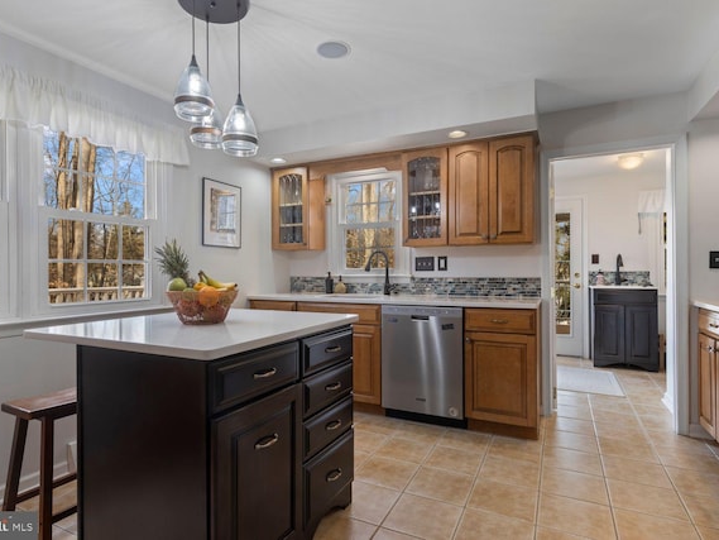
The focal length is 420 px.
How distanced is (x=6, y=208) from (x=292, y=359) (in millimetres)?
1775

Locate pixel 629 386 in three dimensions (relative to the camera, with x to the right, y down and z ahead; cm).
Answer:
(264, 113, 411)

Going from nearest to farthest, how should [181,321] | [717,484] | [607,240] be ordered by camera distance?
1. [181,321]
2. [717,484]
3. [607,240]

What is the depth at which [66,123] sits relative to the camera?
2344mm

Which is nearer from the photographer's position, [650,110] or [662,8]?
[662,8]

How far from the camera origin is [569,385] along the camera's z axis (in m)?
4.16

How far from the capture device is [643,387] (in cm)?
406

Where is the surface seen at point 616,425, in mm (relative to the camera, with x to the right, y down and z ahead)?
(1882, 1141, 3091)

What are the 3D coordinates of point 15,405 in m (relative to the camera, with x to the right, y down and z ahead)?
(-1.42, 0.56, 1.71)

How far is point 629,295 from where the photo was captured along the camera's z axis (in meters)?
4.78

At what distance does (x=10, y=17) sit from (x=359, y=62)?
1.75 m

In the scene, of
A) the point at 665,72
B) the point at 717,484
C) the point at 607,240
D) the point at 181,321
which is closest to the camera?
the point at 181,321

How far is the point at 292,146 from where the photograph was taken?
11.8 feet

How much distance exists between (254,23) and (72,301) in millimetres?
1888

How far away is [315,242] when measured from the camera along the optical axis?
3964 mm

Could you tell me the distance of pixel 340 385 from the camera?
192cm

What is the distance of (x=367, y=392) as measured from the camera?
10.8ft

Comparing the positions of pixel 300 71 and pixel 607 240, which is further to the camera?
pixel 607 240

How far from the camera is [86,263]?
256 cm

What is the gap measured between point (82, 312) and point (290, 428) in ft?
5.54

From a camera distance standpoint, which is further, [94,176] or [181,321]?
[94,176]

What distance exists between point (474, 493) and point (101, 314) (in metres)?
2.37

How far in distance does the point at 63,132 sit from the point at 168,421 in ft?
6.49
